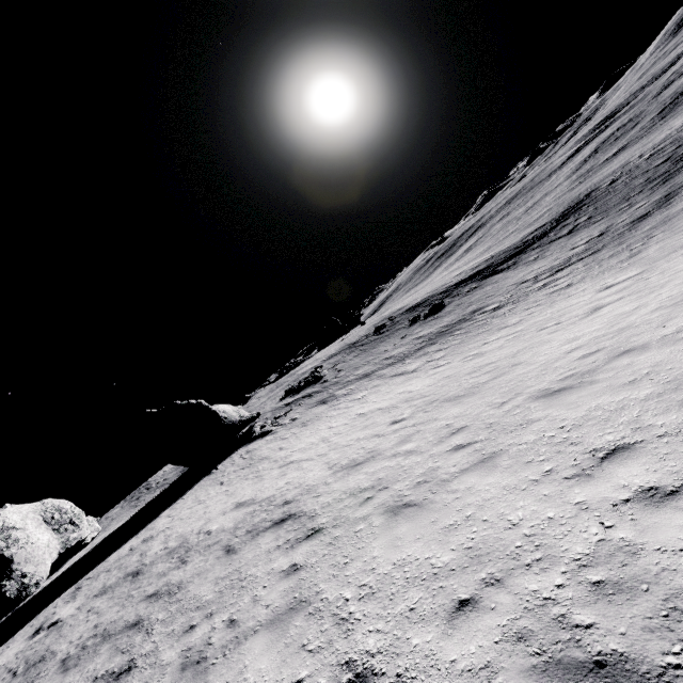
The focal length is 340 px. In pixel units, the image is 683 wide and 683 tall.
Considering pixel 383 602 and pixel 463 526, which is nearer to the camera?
pixel 383 602

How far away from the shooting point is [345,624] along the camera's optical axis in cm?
441

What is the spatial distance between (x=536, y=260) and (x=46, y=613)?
3895cm

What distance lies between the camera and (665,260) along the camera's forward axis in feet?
44.5

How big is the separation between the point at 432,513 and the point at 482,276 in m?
36.9

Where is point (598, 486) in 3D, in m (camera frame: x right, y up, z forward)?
(3.13, -1.76, 4.16)

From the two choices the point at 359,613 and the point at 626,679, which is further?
the point at 359,613

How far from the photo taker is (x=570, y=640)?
278cm

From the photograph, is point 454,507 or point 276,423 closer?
point 454,507

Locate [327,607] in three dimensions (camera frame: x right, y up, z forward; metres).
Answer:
(-0.21, -3.85, 4.94)

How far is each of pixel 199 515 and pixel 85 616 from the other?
456 centimetres

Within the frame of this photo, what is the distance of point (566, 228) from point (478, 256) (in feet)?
65.5

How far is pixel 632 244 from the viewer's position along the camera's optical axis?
63.5ft

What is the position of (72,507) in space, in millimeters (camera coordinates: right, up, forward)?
(-18777, -11564, 23797)

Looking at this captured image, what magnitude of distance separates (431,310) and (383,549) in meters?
34.2

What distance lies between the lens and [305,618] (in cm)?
499

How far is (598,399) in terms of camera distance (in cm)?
615

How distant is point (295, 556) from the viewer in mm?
6992

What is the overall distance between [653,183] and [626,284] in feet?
69.6

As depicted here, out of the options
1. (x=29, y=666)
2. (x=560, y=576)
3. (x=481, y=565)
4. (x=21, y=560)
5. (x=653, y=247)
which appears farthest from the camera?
(x=21, y=560)

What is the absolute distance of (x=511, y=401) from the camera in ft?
27.6

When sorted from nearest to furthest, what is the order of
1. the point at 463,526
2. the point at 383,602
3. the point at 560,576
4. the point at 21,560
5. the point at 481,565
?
the point at 560,576
the point at 481,565
the point at 383,602
the point at 463,526
the point at 21,560

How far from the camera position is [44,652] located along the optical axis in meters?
9.93
